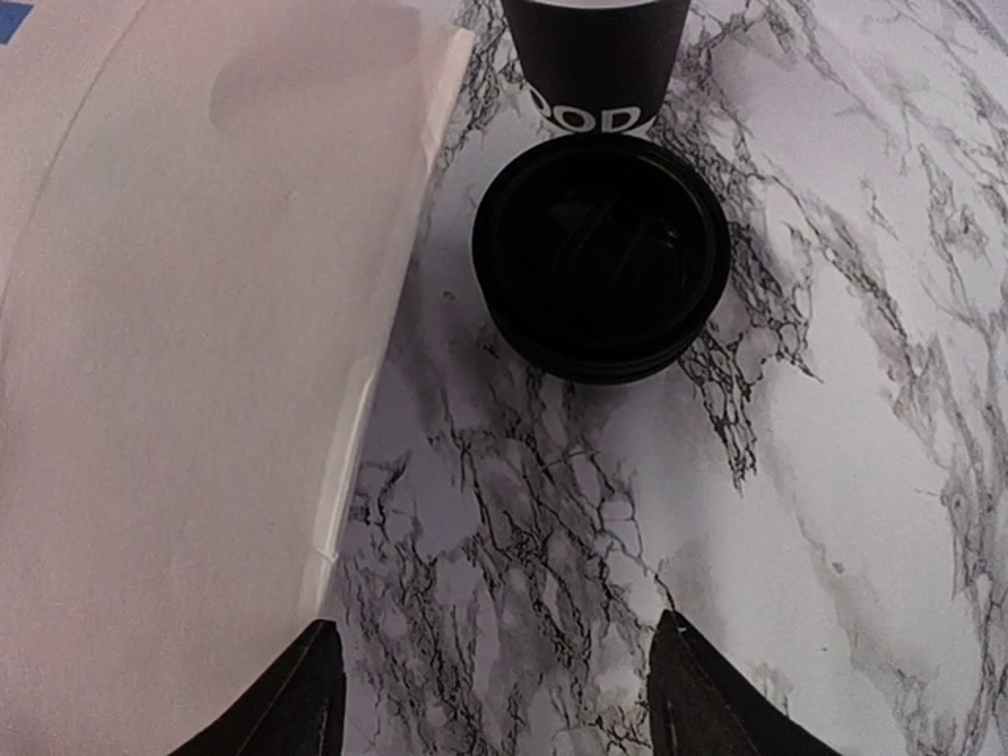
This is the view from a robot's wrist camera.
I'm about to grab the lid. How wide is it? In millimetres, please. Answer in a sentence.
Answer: Width-wise, the lid comes in at 88 mm.
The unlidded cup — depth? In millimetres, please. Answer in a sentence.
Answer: In camera coordinates, the unlidded cup has a depth of 177 mm.
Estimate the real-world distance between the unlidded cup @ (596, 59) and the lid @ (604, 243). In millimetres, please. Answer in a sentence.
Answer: The unlidded cup @ (596, 59) and the lid @ (604, 243) are 71 mm apart.
